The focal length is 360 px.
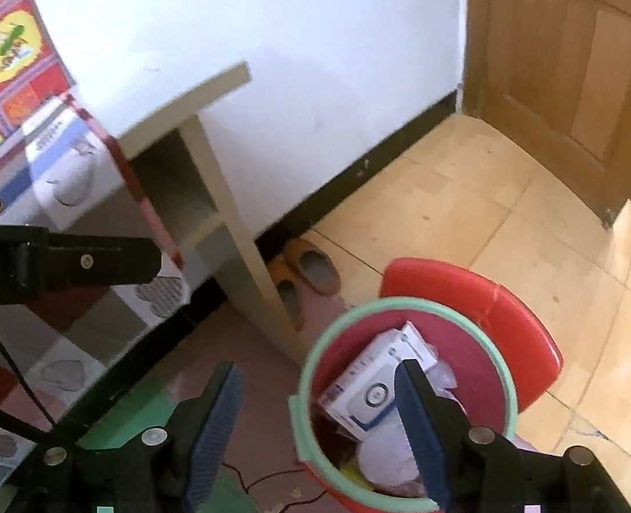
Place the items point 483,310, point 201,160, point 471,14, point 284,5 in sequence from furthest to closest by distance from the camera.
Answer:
point 471,14 > point 284,5 > point 483,310 > point 201,160

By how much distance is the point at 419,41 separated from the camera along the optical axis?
3.530 ft

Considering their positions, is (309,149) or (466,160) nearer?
(309,149)

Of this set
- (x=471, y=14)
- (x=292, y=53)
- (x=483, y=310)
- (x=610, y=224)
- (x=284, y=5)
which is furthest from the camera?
(x=471, y=14)

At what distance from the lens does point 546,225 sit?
3.394 feet

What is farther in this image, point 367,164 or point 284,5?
point 367,164

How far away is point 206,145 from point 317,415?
0.343 m

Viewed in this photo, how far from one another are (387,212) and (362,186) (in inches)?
6.29

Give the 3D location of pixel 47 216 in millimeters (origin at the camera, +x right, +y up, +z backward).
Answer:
(-217, 36, -226)

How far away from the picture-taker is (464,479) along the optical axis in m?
0.064

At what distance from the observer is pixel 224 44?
2.110 ft

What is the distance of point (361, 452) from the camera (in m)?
0.395

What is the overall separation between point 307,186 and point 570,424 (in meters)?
1.026

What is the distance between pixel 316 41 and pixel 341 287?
2.265ft

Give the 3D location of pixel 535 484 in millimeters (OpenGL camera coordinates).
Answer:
(51, -52, -58)

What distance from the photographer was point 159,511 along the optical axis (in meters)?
0.051

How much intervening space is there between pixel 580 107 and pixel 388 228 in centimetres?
84.2

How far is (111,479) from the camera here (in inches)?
2.39

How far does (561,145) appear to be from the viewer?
42.04 inches

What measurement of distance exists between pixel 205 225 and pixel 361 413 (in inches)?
11.64

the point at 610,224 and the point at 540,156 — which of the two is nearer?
the point at 610,224

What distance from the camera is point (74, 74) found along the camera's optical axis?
459 millimetres

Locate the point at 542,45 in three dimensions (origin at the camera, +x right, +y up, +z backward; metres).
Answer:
(0.799, 0.769, -0.902)
